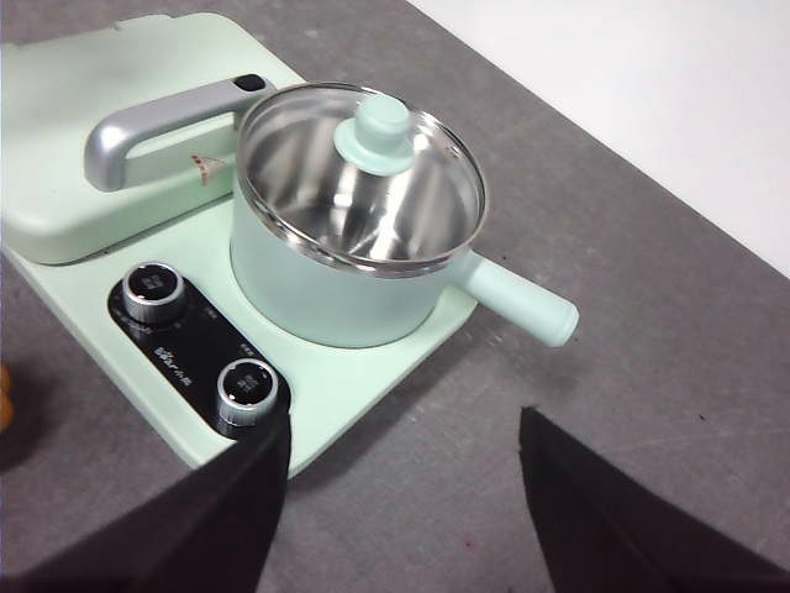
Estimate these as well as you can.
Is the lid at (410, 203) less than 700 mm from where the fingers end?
Yes.
